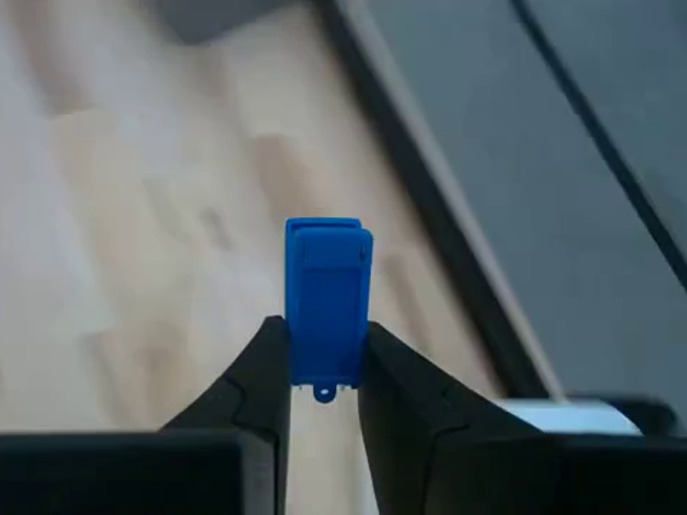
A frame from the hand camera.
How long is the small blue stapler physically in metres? Measured end to end, the small blue stapler is approximately 0.040 meters.
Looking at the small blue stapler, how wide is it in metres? The real-world width of the small blue stapler is close to 0.017 meters.
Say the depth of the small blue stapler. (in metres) The distance from the camera to the small blue stapler comes out to 0.094 meters.
